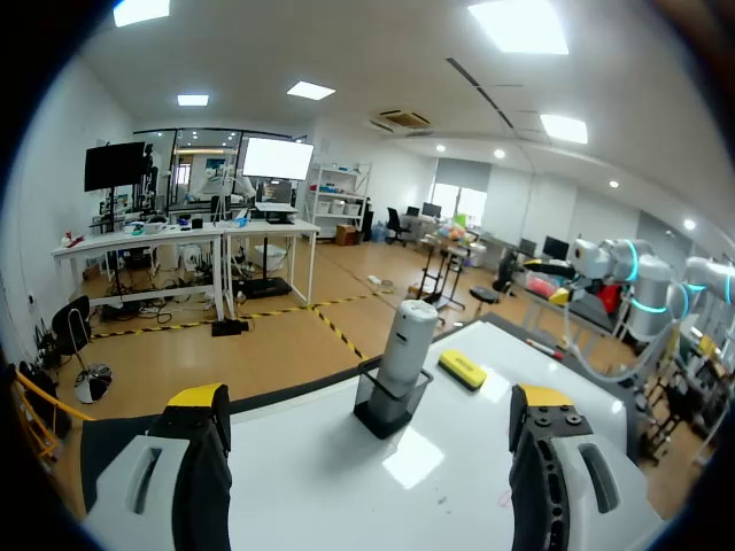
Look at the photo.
How much distance separates the camera from the surface at <442, 285>? Answer in feet. Number only. 9.8
Length of the straight line joining the surface at <442, 285> and the surface at <188, 285>? Answer in feet. Number only. 9.8
Which one is more distant from the lens: the surface at <188, 285> or the surface at <467, 351>? surface at <188, 285>
